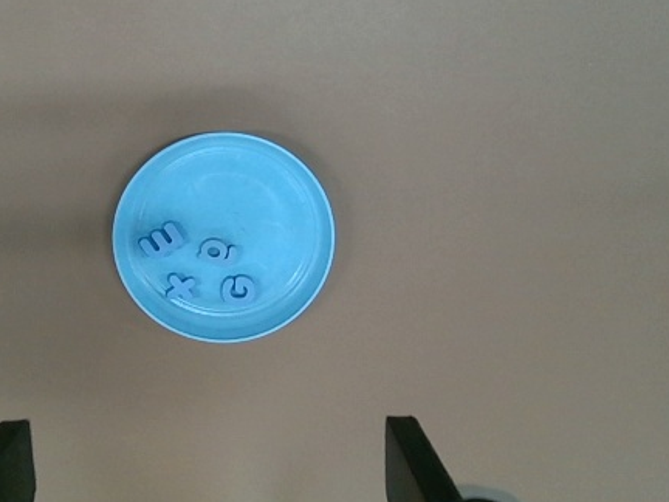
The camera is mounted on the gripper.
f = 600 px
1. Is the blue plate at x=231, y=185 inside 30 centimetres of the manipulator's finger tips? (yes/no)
No
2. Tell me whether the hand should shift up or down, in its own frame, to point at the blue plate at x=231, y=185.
Up
